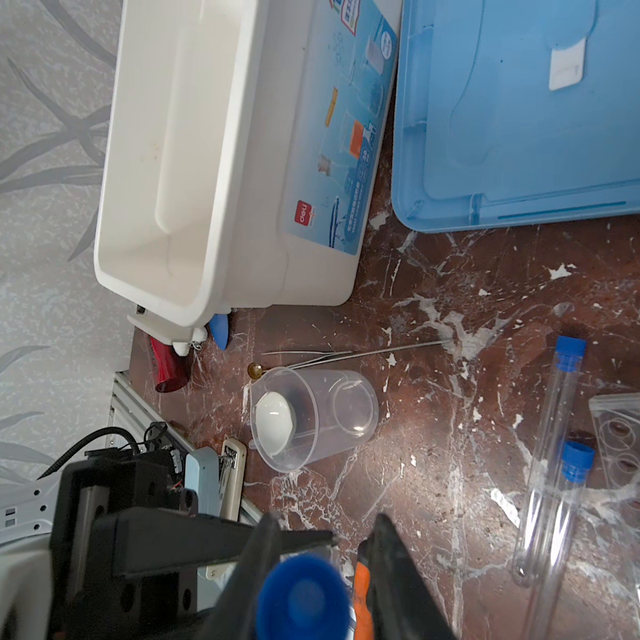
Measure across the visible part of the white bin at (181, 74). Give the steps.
Physical size ≈ 26.2 cm
Edge pixels: (107, 150), (372, 181)
Size in pixels = sqrt((372 - 107)^2 + (181 - 150)^2) = 267 px
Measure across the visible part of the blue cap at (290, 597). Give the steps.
Physical size ≈ 1.5 cm
Edge pixels: (258, 597), (348, 597)
Size in pixels = 348 - 258 = 90 px
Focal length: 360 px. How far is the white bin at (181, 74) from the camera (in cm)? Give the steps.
Distance = focal length * physical size / size in pixels = 360 * 26.2 / 267 = 35.3 cm
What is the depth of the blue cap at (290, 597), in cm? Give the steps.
Distance = focal length * physical size / size in pixels = 360 * 1.5 / 90 = 6.0 cm
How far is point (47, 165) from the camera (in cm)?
63.7
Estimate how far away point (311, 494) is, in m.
0.385
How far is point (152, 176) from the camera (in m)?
0.385
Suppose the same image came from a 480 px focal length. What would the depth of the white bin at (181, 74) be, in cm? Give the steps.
Distance = focal length * physical size / size in pixels = 480 * 26.2 / 267 = 47.1 cm
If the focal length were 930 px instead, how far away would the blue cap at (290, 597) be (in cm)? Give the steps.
Distance = focal length * physical size / size in pixels = 930 * 1.5 / 90 = 15.5 cm
